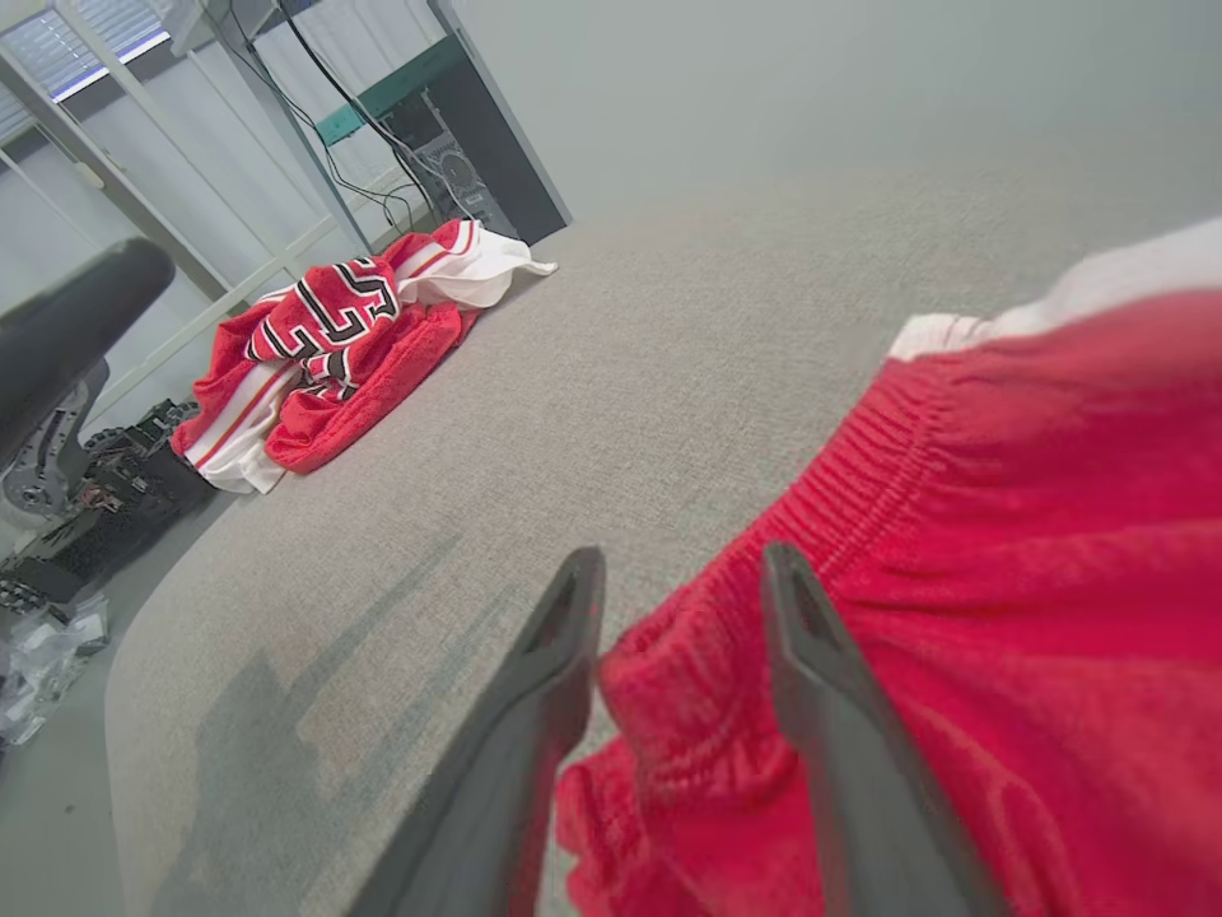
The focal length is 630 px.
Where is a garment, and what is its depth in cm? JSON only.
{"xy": [339, 341], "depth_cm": 37.8}
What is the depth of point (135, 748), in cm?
27.0
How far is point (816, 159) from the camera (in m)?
0.631
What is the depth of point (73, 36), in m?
1.695
